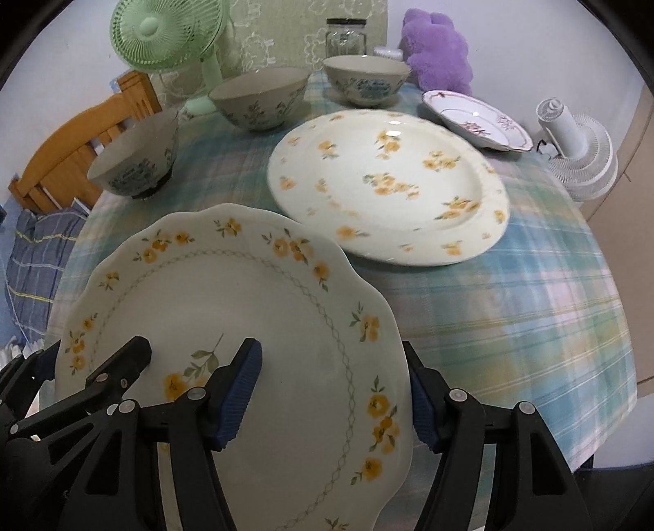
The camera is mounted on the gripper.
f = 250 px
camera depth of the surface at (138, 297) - 133 millimeters.
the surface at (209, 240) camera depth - 142 millimeters.
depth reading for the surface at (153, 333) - 130 millimeters.
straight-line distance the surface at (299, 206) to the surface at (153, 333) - 127 millimeters.
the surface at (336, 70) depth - 241 millimeters.
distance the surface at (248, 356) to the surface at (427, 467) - 123 millimeters.
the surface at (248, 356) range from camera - 104 millimeters.
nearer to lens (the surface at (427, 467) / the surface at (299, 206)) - The surface at (427, 467).
